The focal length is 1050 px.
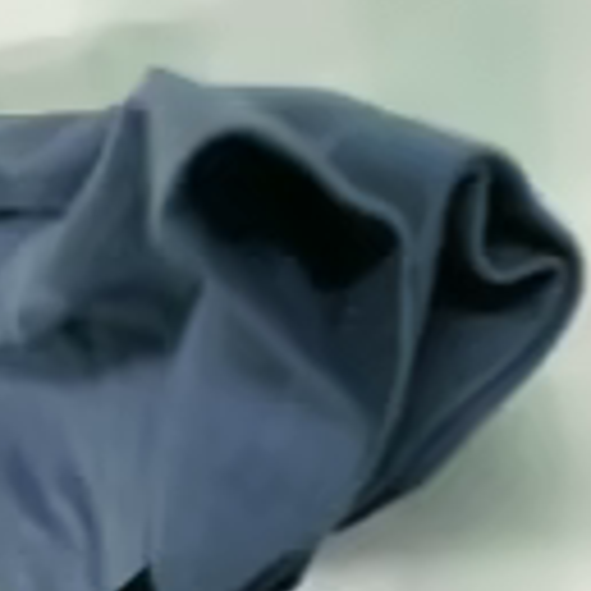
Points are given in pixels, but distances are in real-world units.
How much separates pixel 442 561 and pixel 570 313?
7.2 centimetres

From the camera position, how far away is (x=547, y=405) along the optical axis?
220mm

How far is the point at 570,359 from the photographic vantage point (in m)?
0.21

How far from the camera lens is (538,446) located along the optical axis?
224mm

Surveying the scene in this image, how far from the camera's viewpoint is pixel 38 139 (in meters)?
0.27

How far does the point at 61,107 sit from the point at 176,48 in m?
0.04

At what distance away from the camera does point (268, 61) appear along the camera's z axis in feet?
0.75

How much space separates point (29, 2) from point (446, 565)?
17.1 cm

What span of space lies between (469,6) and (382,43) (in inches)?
0.75

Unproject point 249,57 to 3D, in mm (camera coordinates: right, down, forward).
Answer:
(-10, -51, 230)

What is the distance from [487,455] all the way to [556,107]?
7.7cm

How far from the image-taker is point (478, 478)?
235 mm

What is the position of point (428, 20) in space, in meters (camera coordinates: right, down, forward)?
(0.024, -0.050, 0.204)

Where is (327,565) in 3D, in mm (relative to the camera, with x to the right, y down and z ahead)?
(9, 70, 270)

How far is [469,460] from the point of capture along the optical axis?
23.5cm

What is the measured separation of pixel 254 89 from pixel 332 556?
0.12m

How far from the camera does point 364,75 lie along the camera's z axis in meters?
0.22

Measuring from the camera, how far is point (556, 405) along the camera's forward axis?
218 millimetres
